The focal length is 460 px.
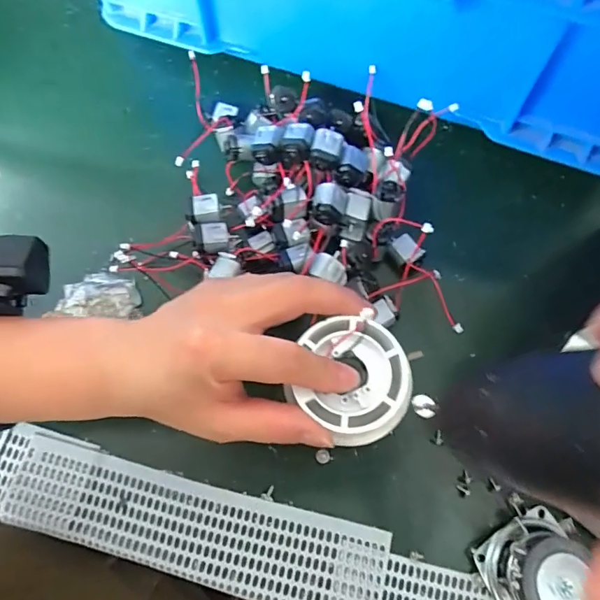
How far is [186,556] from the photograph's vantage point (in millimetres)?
265

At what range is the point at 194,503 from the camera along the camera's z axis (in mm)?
275

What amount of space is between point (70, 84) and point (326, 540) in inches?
15.91

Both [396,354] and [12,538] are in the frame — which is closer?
[396,354]

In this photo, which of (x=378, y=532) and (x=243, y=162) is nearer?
(x=378, y=532)

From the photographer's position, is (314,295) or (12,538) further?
(12,538)

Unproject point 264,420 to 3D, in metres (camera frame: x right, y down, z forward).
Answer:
(-0.016, 0.054, 0.207)

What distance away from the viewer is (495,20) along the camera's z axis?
0.812 ft

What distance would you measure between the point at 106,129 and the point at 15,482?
0.26 metres

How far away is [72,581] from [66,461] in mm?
72

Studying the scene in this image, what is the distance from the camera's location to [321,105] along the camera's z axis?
0.31m

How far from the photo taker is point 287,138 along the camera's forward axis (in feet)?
0.96

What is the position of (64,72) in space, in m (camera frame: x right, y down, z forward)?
(-0.199, -0.193, 0.389)

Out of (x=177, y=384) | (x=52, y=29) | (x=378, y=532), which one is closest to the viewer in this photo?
(x=177, y=384)

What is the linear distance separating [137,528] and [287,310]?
6.70 inches

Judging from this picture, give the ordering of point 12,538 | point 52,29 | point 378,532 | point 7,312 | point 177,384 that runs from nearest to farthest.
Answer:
point 177,384
point 7,312
point 378,532
point 12,538
point 52,29

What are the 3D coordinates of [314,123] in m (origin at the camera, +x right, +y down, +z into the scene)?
(0.010, -0.120, 0.311)

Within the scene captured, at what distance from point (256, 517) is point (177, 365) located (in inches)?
5.12

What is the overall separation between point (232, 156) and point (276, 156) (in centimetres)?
3.7

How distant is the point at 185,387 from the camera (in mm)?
198

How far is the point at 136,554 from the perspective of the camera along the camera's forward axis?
264 mm

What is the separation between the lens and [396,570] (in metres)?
0.26

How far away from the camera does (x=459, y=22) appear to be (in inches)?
10.16
